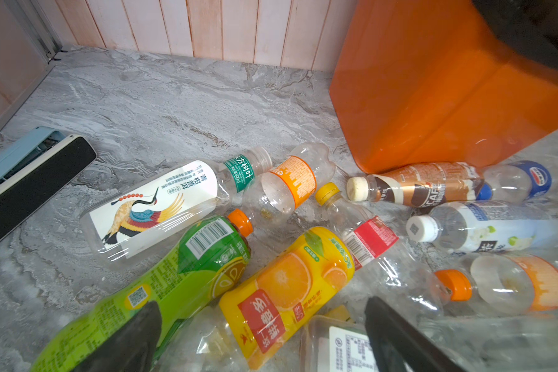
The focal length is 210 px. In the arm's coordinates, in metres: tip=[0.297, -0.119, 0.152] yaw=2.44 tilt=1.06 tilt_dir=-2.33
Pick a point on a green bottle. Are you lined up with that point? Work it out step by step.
Green bottle: at (170, 282)
Going straight down, the gripper lands at: (250, 325)
Offset right in the picture ≈ -0.065 m
Offset up in the picture ≈ 0.027 m
Picture right, in the arm's axes = (cos(yaw), sin(yaw)) = (cos(2.44), sin(2.44)) = (-0.764, 0.645)
Picture up, in the arm's axes = (-sin(yaw), cos(yaw)) = (-0.645, -0.764)
Move = offset right × picture right + offset up × picture up = -0.065 × (-0.764, 0.645) + 0.027 × (-0.645, -0.764) = (0.032, -0.063) m
Target = tip + move = (0.297, -0.119) + (0.032, -0.063) = (0.329, -0.182) m
Length of the move = √(0.032² + (-0.063)²) = 0.071 m
Lined up (within 0.02 m)? 0.071 ≥ 0.02, so no
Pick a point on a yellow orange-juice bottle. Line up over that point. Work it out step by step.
Yellow orange-juice bottle: at (286, 290)
Going straight down, the gripper lands at: (250, 325)
Offset right in the picture ≈ 0.031 m
Offset up in the picture ≈ 0.024 m
Picture right, in the arm's axes = (cos(yaw), sin(yaw)) = (cos(2.44), sin(2.44)) = (-0.764, 0.645)
Picture up, in the arm's axes = (-sin(yaw), cos(yaw)) = (-0.645, -0.764)
Move = offset right × picture right + offset up × picture up = 0.031 × (-0.764, 0.645) + 0.024 × (-0.645, -0.764) = (-0.039, 0.002) m
Target = tip + move = (0.297, -0.119) + (-0.039, 0.002) = (0.258, -0.117) m
Length of the move = √((-0.039)² + 0.002²) = 0.039 m
Lined up already (within 0.02 m)? 0.039 ≥ 0.02, so no
